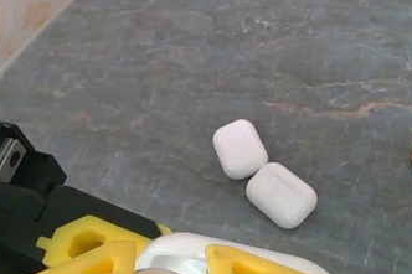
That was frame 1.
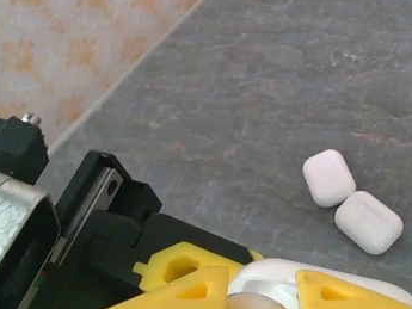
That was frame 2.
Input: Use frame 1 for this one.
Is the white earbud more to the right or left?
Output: Right
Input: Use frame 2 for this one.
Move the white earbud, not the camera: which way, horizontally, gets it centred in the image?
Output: Left
